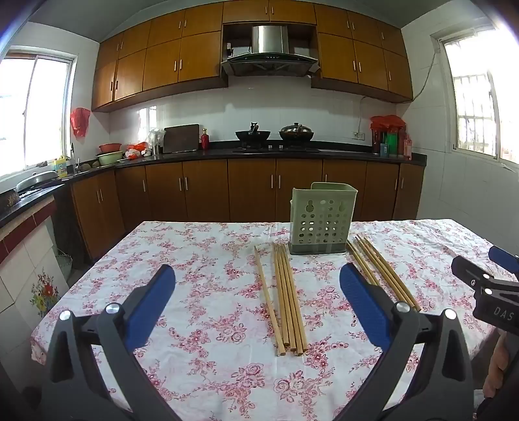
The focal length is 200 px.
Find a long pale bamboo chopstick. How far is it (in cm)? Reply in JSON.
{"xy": [258, 262], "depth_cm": 38.6}
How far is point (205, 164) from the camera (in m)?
1.540
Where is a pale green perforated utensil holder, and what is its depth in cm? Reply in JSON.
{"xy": [321, 211], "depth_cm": 38.1}
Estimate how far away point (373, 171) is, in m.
1.524
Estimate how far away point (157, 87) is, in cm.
147.4
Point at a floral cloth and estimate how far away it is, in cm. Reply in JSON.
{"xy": [208, 356], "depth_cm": 18.9}
